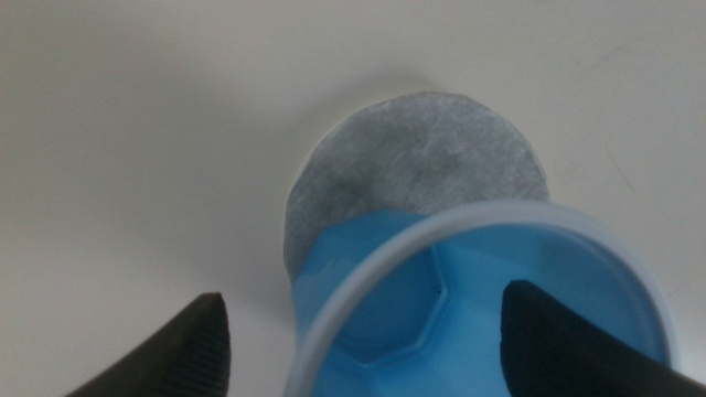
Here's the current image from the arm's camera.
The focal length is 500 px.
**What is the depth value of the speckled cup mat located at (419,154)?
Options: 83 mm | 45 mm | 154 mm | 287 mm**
154 mm

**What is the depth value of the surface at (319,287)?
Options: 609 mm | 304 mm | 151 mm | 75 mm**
151 mm

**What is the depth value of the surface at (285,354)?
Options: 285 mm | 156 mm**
156 mm

